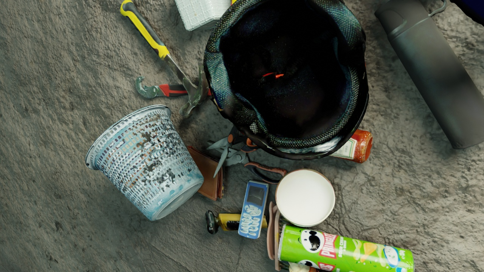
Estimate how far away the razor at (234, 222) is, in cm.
81.7
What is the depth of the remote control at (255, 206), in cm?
76.9
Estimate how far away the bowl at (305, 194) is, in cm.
68.9
